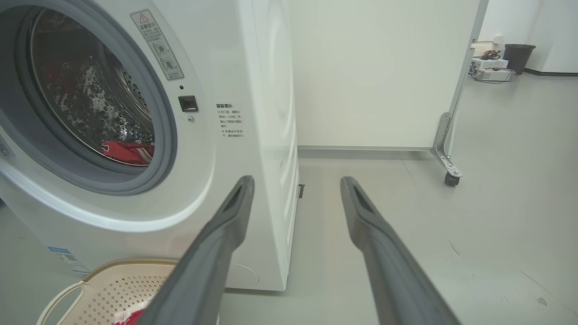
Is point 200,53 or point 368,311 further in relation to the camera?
point 368,311

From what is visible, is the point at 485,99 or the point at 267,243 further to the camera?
the point at 485,99

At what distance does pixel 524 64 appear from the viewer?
205.9 cm

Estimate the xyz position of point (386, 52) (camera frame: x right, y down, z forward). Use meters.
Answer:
(0.330, -0.361, 0.731)

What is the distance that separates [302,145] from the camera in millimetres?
985

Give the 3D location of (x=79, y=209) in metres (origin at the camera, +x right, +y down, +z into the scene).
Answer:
(-0.416, 0.096, 0.433)

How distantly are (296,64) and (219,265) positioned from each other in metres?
0.823

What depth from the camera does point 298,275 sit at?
0.561m

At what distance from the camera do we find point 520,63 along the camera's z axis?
205.2cm

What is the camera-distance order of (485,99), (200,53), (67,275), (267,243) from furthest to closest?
(485,99)
(67,275)
(267,243)
(200,53)

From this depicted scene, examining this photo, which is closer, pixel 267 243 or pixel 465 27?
pixel 267 243

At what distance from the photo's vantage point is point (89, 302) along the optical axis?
1.396 ft

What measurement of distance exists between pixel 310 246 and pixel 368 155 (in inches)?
22.61

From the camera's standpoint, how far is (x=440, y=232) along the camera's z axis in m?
0.650

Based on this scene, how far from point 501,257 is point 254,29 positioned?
31.30 inches

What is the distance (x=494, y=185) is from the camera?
0.803m

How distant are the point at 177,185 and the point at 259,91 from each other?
0.220 meters

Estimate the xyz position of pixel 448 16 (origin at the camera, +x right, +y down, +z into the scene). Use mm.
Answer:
(483, -436, 641)

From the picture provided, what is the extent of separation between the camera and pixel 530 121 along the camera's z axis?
1.235m

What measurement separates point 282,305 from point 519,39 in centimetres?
338.8

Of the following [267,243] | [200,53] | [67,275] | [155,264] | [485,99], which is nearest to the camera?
[200,53]

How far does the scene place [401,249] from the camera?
0.222ft

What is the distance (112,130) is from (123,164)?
0.201 meters
